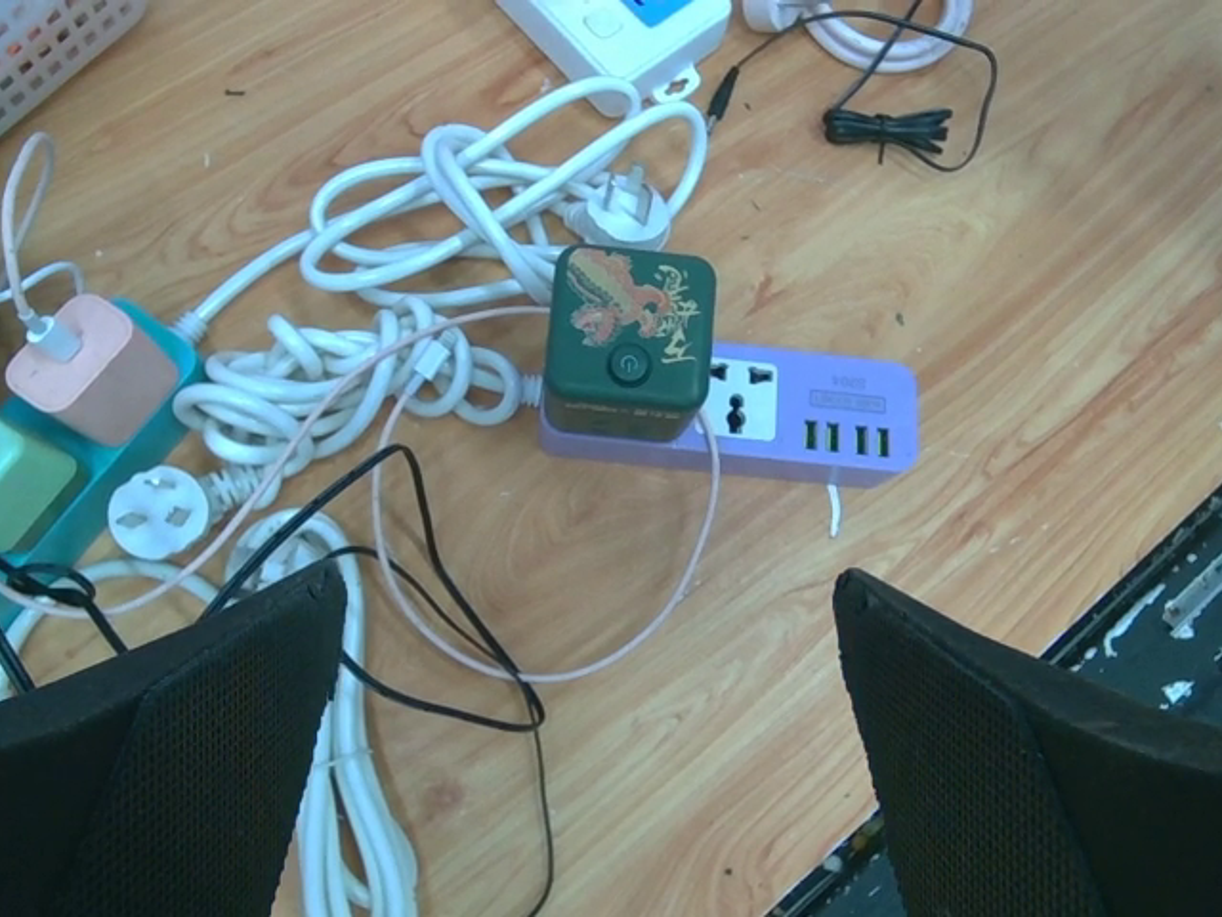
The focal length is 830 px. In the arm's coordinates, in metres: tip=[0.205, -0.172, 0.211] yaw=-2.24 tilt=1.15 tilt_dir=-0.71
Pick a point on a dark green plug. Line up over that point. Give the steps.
Dark green plug: pixel (631, 297)
Going straight down, the gripper lands at: (551, 641)
Gap right in the picture ~ 0.021 m
Gap up in the picture ~ 0.110 m
Picture right, in the arm's axes = (cos(yaw), sin(yaw)) = (cos(-2.24), sin(-2.24)) = (-0.620, -0.784)
Picture up, in the arm's axes = (-sin(yaw), cos(yaw)) = (0.784, -0.620)
Move = gap right * picture right + gap up * picture up = 0.021 * (-0.620, -0.784) + 0.110 * (0.784, -0.620) = (0.073, -0.085) m
New position = tip + move = (0.205, -0.172) + (0.073, -0.085) = (0.278, -0.257) m
Distance to move = sqrt(0.073**2 + (-0.085)**2) = 0.112 m
Lined up before moving (within 0.02 m)? 0.112 >= 0.02, so no
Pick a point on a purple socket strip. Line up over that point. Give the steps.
Purple socket strip: pixel (812, 411)
Going straight down, the gripper lands at: (551, 641)
Gap right in the picture ~ 0.106 m
Gap up in the picture ~ 0.094 m
Picture right, in the arm's axes = (cos(yaw), sin(yaw)) = (cos(-2.24), sin(-2.24)) = (-0.620, -0.784)
Picture up, in the arm's axes = (-sin(yaw), cos(yaw)) = (0.784, -0.620)
Move = gap right * picture right + gap up * picture up = 0.106 * (-0.620, -0.784) + 0.094 * (0.784, -0.620) = (0.008, -0.141) m
New position = tip + move = (0.205, -0.172) + (0.008, -0.141) = (0.213, -0.313) m
Distance to move = sqrt(0.008**2 + (-0.141)**2) = 0.141 m
Lined up before moving (within 0.02 m)? 0.141 >= 0.02, so no
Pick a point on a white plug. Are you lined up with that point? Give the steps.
White plug: pixel (165, 507)
Going straight down, the gripper lands at: (551, 641)
Gap right in the picture ~ -0.145 m
Gap up in the picture ~ 0.042 m
Picture right, in the arm's axes = (cos(yaw), sin(yaw)) = (cos(-2.24), sin(-2.24)) = (-0.620, -0.784)
Picture up, in the arm's axes = (-sin(yaw), cos(yaw)) = (0.784, -0.620)
Move = gap right * picture right + gap up * picture up = -0.145 * (-0.620, -0.784) + 0.042 * (0.784, -0.620) = (0.123, 0.088) m
New position = tip + move = (0.205, -0.172) + (0.123, 0.088) = (0.328, -0.084) m
Distance to move = sqrt(0.123**2 + 0.088**2) = 0.151 m
Lined up (within 0.02 m)? 0.151 >= 0.02, so no
